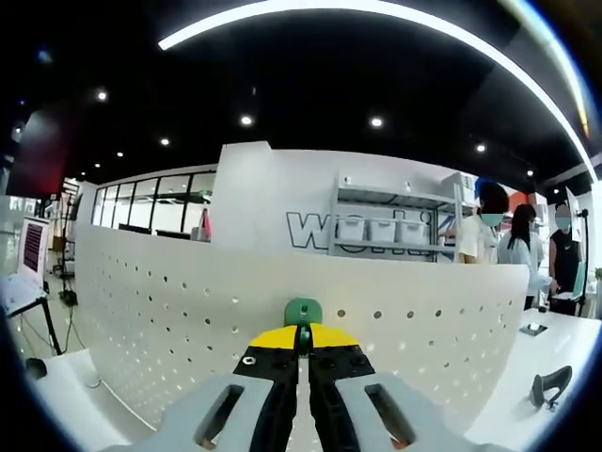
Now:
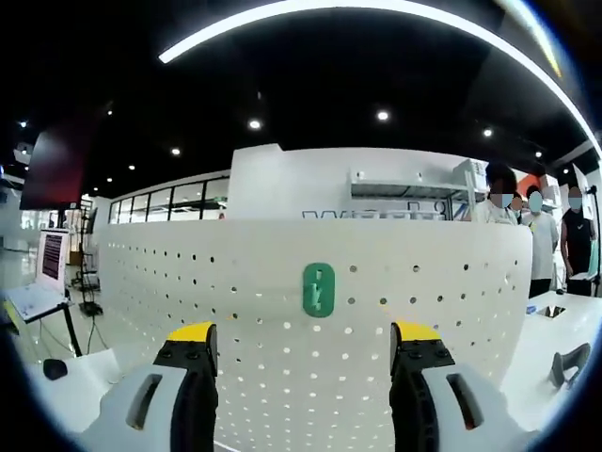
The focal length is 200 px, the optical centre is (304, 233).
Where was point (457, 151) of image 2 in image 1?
[448, 163]
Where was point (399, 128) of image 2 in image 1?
[392, 136]
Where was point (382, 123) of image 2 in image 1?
[375, 130]
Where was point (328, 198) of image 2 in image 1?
[314, 200]
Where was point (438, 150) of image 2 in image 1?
[429, 161]
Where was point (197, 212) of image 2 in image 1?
[181, 205]
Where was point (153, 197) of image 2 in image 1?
[139, 186]
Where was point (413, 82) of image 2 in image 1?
[411, 92]
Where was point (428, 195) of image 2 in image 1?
[414, 205]
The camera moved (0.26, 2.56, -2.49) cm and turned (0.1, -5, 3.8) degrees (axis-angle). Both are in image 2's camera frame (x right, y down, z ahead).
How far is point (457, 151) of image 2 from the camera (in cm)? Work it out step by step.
Same point in image 1: (448, 163)
Lens distortion: too large to triangulate
Depth by eye ~ 229.1 cm
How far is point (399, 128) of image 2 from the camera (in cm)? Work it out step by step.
Same point in image 1: (392, 136)
Lens distortion: too large to triangulate
Depth by eye ~ 230.5 cm
